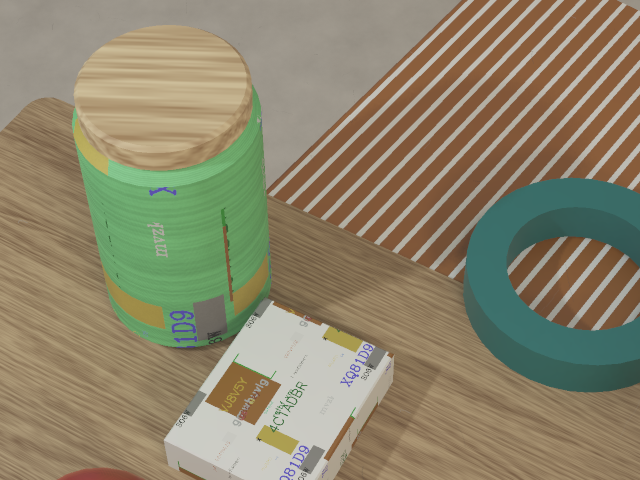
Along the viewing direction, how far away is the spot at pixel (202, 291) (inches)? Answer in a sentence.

By my estimate, the spot at pixel (202, 291) is 25.9in from the camera.

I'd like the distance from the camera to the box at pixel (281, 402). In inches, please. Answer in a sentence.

The estimated depth of the box at pixel (281, 402) from the camera is 25.6in.

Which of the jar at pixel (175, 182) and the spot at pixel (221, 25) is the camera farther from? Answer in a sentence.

In terms of distance to the camera, between the jar at pixel (175, 182) and the spot at pixel (221, 25) the larger belongs to the spot at pixel (221, 25).

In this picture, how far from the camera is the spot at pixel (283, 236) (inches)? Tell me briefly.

The camera depth at the spot at pixel (283, 236) is 29.2in.

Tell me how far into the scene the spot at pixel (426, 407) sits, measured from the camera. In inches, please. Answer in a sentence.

The estimated depth of the spot at pixel (426, 407) from the camera is 26.7in.

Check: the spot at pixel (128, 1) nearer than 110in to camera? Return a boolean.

True

